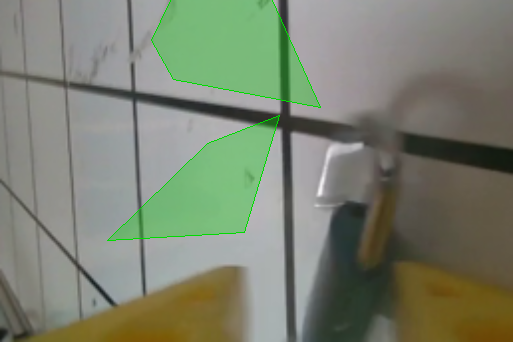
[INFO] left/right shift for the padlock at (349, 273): right 0.6 centimeters
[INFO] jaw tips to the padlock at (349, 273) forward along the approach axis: 0.8 centimeters
